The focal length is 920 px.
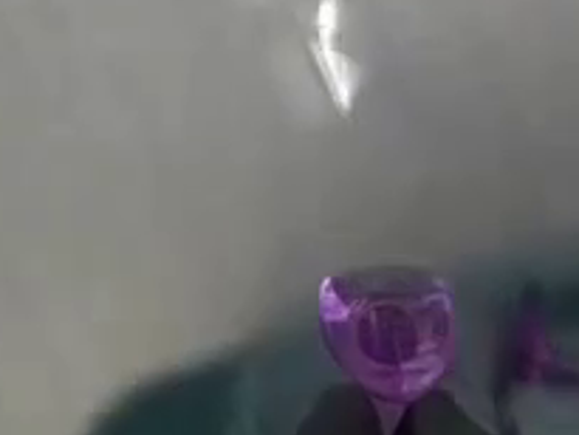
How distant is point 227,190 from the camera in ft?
0.659

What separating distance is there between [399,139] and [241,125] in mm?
34

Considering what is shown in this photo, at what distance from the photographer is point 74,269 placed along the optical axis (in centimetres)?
21.2

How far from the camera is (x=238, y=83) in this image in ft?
0.644

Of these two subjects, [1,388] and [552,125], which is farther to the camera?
[1,388]

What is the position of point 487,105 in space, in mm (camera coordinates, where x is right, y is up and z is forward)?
(40, 22, 186)

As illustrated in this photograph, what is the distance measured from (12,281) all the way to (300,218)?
7.1 cm

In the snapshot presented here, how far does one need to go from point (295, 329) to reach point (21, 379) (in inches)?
2.72

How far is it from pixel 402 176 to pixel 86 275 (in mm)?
76

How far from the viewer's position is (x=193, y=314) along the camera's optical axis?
0.207 m

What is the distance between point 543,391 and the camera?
18.9 centimetres

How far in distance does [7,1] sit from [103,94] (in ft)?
0.095

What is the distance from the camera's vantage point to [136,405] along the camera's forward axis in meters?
0.150

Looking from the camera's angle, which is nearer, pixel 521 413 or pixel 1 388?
pixel 521 413

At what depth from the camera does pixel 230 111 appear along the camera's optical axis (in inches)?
7.79

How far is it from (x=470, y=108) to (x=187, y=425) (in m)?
0.085

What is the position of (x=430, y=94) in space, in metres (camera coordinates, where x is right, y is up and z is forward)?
(0.029, 0.025, 0.188)

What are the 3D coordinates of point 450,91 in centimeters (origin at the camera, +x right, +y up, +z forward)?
(3.2, 2.5, 18.7)

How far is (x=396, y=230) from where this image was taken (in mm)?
194

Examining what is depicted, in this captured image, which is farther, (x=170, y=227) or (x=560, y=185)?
(x=170, y=227)

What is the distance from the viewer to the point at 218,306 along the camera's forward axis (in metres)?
0.205
